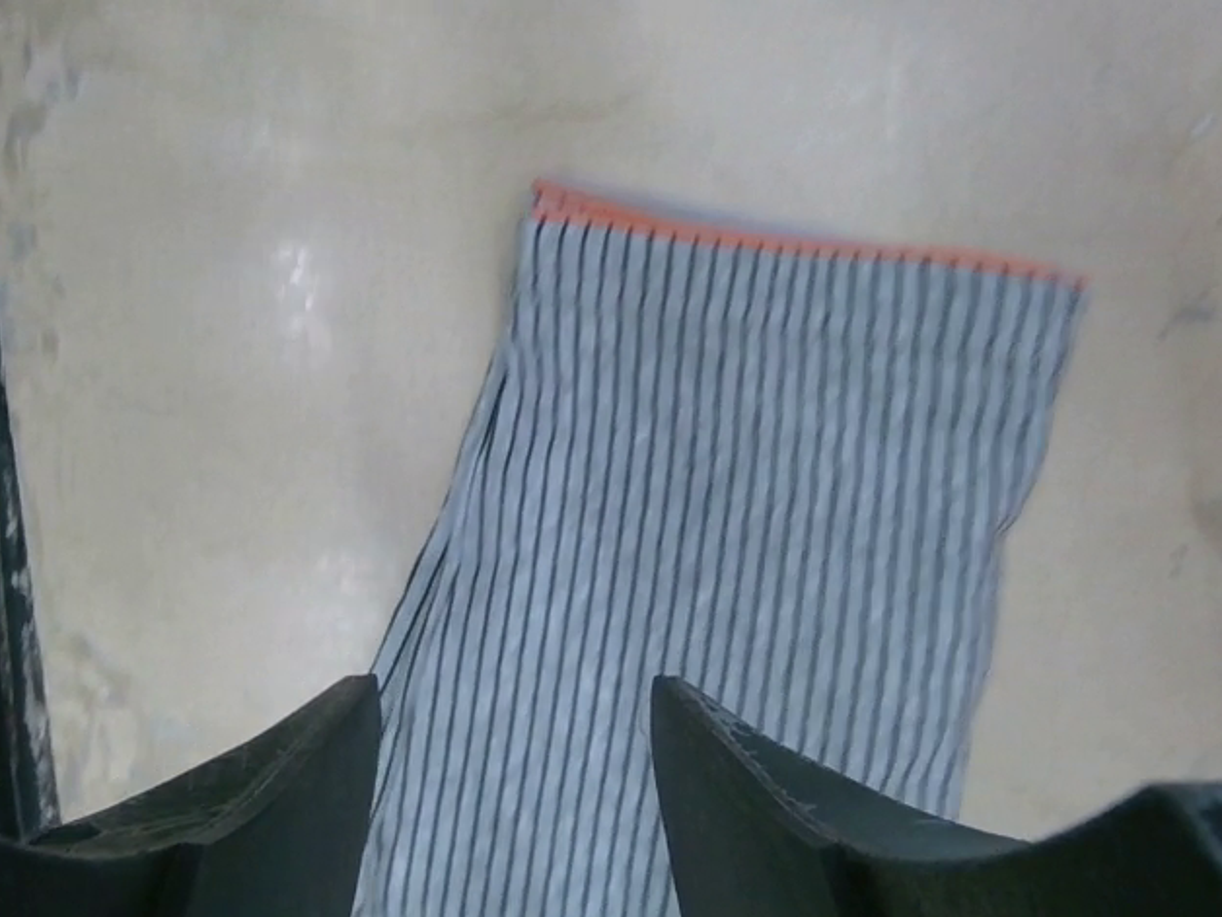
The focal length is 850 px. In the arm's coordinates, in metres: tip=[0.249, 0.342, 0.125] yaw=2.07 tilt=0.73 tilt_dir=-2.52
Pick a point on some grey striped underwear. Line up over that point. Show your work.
Grey striped underwear: at (757, 439)
Spot straight below the gripper: (549, 588)
Error right in the image ≈ 0.063 m
Error up in the image ≈ 0.047 m
Image right, in the arm's axes = (cos(yaw), sin(yaw)) = (cos(2.07), sin(2.07)) = (-0.479, 0.878)
Image up, in the arm's axes = (-sin(yaw), cos(yaw)) = (-0.878, -0.479)
Move = error right * image right + error up * image up = 0.063 * (-0.479, 0.878) + 0.047 * (-0.878, -0.479) = (-0.071, 0.033) m
Goal = tip + move = (0.249, 0.342) + (-0.071, 0.033) = (0.178, 0.375) m
Length of the move = sqrt((-0.071)^2 + 0.033^2) = 0.078 m
Lined up before moving (within 0.02 m)? 0.078 >= 0.02, so no
